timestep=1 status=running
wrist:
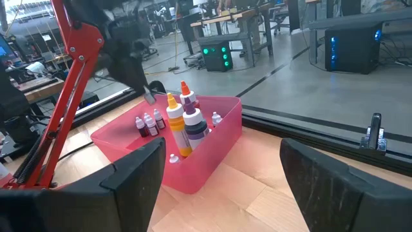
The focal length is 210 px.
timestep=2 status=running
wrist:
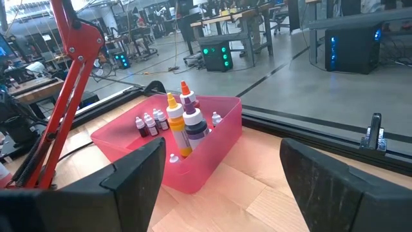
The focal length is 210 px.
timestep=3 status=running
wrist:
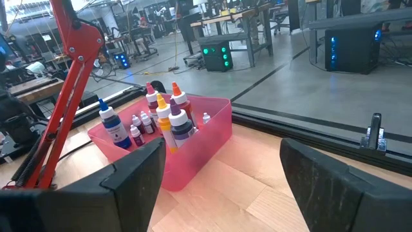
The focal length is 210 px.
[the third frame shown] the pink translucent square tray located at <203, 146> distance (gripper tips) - 22.5 cm
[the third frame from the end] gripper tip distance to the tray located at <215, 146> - 21.1 cm
